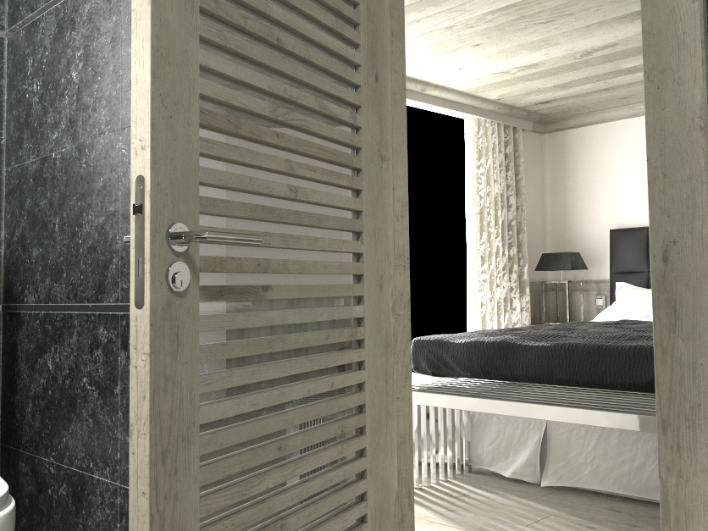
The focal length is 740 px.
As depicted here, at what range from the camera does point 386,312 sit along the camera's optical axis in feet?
8.00

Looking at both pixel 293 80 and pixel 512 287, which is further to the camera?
pixel 512 287

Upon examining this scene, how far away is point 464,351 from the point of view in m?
4.51

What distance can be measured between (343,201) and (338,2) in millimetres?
599

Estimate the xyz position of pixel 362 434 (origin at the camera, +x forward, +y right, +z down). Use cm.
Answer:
(231, 3, 52)

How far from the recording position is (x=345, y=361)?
2.21 metres

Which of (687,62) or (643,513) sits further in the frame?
(643,513)

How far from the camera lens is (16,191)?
319 cm

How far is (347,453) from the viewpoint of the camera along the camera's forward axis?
86.8 inches

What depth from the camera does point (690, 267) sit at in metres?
1.42

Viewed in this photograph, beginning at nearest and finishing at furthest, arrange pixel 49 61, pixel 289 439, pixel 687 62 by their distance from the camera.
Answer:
pixel 687 62 < pixel 289 439 < pixel 49 61

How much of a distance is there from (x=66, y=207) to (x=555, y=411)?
2132mm

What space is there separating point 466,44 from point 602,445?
9.36 ft

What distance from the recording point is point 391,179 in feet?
8.20

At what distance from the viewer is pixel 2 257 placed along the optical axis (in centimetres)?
329

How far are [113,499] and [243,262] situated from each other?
3.57ft

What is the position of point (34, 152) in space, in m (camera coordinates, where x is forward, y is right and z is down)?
(3.05, -1.19, -0.43)

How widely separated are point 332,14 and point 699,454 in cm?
159

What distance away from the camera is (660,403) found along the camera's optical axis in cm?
148

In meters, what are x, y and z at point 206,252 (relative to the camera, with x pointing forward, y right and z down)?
(1.74, -0.32, -0.03)

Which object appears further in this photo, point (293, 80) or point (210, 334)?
point (293, 80)

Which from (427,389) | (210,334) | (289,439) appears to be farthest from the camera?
(427,389)

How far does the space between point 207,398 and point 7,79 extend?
217cm
